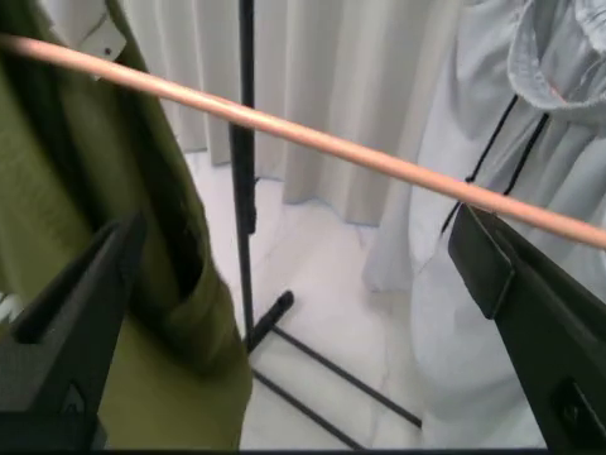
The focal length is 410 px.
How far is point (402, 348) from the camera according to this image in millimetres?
1222

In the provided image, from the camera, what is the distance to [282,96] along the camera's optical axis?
1.416 m

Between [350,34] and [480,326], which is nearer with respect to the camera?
[480,326]

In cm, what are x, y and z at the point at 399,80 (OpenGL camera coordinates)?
(26.7, 41.3, -116.0)

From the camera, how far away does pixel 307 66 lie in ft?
4.149

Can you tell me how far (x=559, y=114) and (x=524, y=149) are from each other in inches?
2.89

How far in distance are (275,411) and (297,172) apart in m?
0.830

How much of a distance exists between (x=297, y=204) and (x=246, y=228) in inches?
31.83

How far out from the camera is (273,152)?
1619mm

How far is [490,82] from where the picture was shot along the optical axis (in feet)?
1.622

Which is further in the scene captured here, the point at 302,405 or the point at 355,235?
the point at 355,235

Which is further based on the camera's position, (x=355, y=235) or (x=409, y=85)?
(x=355, y=235)

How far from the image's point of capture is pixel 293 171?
1.525 metres

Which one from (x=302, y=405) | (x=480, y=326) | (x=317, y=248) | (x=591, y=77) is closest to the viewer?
(x=591, y=77)

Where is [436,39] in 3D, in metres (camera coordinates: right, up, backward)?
(0.333, 0.473, -1.048)

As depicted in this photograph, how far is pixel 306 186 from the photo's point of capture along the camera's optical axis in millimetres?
1582

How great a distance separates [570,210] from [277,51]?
1.164 metres

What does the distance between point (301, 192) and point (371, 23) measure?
2.185 ft

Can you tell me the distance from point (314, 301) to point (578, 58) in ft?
3.418

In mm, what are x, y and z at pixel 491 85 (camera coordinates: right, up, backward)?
(220, 167, -494)

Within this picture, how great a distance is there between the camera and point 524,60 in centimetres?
40.1

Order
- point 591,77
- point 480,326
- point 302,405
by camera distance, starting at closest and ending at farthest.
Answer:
point 591,77 < point 480,326 < point 302,405

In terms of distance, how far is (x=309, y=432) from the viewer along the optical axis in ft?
3.399
